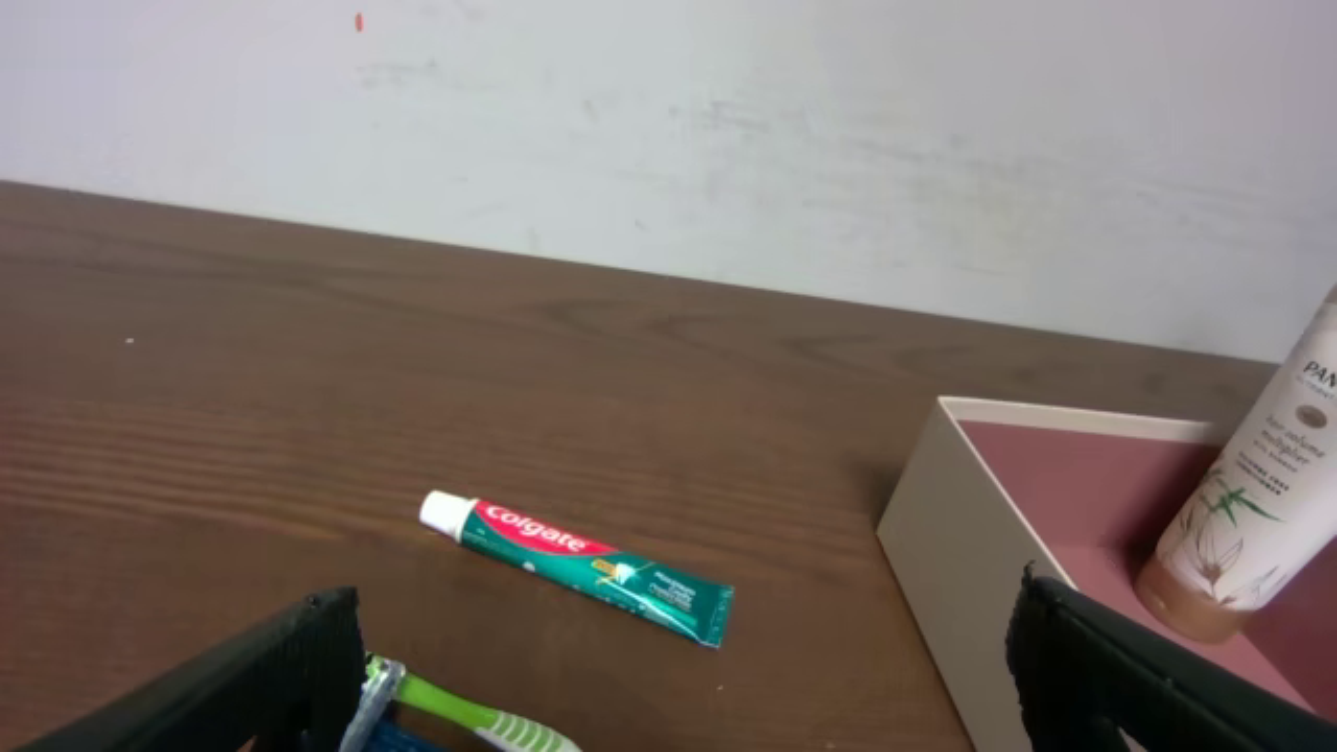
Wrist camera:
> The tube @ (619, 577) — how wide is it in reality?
Best guess: 2.2 cm.
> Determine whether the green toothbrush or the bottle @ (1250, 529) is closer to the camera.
The green toothbrush sits closer.
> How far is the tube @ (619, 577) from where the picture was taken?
Somewhere near 29.7 cm.
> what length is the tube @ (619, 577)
14.6 cm end to end.
